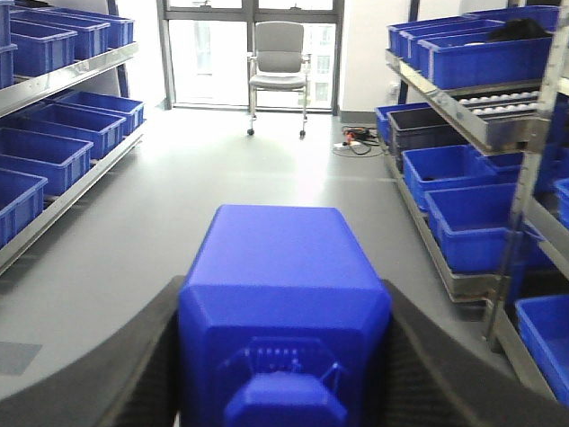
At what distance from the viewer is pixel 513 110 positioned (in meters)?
1.487

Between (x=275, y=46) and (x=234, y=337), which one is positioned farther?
(x=275, y=46)

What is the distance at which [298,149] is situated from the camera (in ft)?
11.141

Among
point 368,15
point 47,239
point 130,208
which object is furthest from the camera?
point 368,15

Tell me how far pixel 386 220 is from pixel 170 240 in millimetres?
1120

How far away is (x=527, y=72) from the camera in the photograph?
1703mm

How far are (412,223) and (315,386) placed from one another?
236.3cm

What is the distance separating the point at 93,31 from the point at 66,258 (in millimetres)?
1201

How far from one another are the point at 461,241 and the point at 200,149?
2.297 meters

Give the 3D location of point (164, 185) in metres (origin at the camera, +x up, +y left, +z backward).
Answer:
(0.175, 0.751, -2.774)

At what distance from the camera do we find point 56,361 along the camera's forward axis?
1488 millimetres

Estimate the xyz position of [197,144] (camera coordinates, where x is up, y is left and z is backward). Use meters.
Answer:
(0.549, 0.690, -3.507)

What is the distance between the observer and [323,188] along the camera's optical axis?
276.0 centimetres

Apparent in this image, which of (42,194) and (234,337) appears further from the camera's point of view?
(42,194)

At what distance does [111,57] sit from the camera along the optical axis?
2607 millimetres

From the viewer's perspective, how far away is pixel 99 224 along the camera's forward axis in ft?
7.620

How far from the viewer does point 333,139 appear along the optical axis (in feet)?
11.884

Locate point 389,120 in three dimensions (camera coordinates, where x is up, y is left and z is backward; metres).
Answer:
(0.551, -0.618, -2.606)

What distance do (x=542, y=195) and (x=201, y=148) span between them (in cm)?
254.6

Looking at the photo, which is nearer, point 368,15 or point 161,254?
point 161,254

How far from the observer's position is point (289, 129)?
3862 millimetres

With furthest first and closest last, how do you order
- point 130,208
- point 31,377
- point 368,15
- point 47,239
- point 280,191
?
point 368,15 → point 280,191 → point 130,208 → point 47,239 → point 31,377

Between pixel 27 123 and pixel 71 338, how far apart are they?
146.8 cm
